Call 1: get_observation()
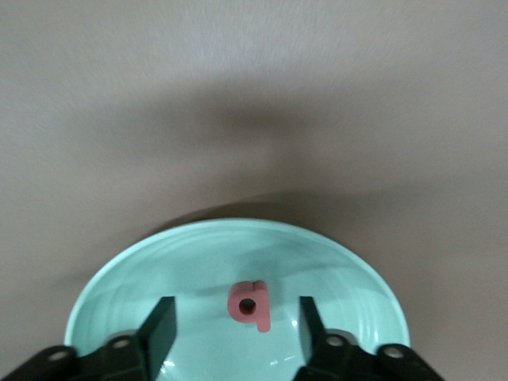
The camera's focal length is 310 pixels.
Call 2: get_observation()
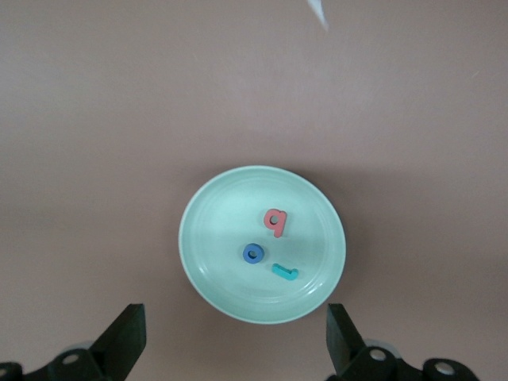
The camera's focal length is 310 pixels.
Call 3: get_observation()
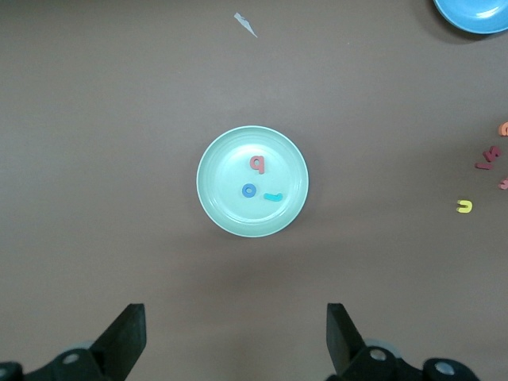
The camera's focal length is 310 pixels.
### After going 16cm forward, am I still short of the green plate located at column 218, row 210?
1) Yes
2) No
1

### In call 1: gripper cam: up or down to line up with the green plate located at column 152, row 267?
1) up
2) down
1

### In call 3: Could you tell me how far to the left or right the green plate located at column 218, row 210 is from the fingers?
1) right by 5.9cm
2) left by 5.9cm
2

